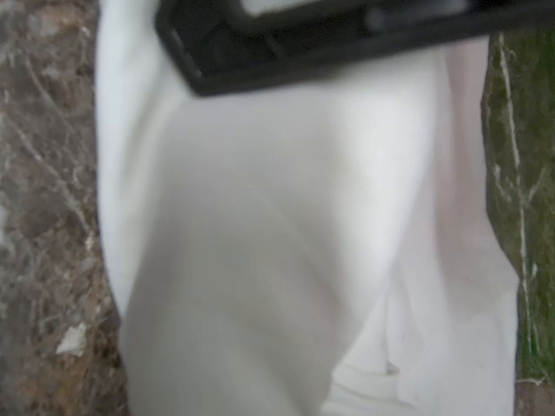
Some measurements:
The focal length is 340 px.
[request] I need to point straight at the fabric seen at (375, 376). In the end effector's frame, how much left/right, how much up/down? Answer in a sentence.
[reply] Move 0.055m to the right and 0.033m down.
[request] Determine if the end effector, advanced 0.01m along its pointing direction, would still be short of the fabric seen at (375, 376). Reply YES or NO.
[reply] YES
